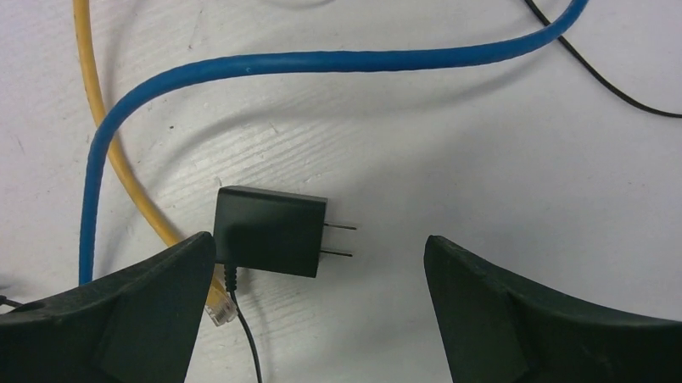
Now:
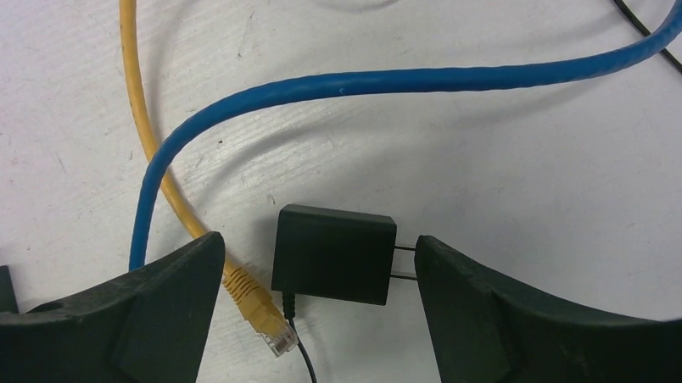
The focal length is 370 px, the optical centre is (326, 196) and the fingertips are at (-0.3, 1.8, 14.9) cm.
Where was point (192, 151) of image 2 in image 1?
[145, 134]
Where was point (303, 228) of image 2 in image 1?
[240, 205]
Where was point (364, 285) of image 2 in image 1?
[297, 259]
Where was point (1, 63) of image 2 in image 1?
out of view
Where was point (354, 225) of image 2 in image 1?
[286, 203]
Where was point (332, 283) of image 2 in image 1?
[267, 256]
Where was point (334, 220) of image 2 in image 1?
[269, 198]
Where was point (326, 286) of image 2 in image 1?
[263, 260]
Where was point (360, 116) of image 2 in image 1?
[300, 105]
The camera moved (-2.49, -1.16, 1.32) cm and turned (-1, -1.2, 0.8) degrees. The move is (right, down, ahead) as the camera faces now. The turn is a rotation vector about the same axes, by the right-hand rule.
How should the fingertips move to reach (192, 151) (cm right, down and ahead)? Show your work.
Same point in image 1: (145, 134)
Lens distortion: small
With the camera's turn undone = (145, 134) rotated by (1, 1.2, -0.8) degrees = (153, 130)
Disparity in x = 153 - 192 = -39 px
Pixels from centre = 153 - 326 = -173 px
Depth = (focal length * move right - pixels from centre * move ahead) / disparity = (370 * (-2.49) - (-173) * 1.32) / (-39) = (-921.3 - (-228.36)) / (-39) = -692.94 / (-39) = 17.8 cm
Right of the camera = (x - centre x) * depth / focal length = (192 - 326) * 17.8 / 370 = -6.4 cm
Down from the camera = (y - centre y) * depth / focal length = (151 - 196) * 17.8 / 370 = -2.2 cm
From the fingertips = (right, down, depth) - fingertips = (-6.4, -2.2, 17.8) - (-0.3, 1.8, 14.9) = (-6.1, -4.0, 2.9) cm
Between the fingers? no
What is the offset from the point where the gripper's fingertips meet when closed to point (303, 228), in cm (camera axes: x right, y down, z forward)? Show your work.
Same point in image 1: (240, 205)
Lens distortion: small
With the camera's turn undone = (240, 205) rotated by (1, 1.2, -0.8) degrees = (248, 200)
Disparity in x = 248 - 303 = -55 px
Pixels from centre = 248 - 326 = -78 px
Depth = (focal length * move right - pixels from centre * move ahead) / disparity = (370 * (-2.49) - (-78) * 1.32) / (-55) = (-921.3 - (-102.96)) / (-55) = -818.34 / (-55) = 14.9 cm
Right of the camera = (x - centre x) * depth / focal length = (303 - 326) * 14.9 / 370 = -0.9 cm
Down from the camera = (y - centre y) * depth / focal length = (228 - 196) * 14.9 / 370 = 1.3 cm
From the fingertips = (right, down, depth) - fingertips = (-0.9, 1.3, 14.9) - (-0.3, 1.8, 14.9) = (-0.6, -0.5, 0.0) cm
Between the fingers? yes
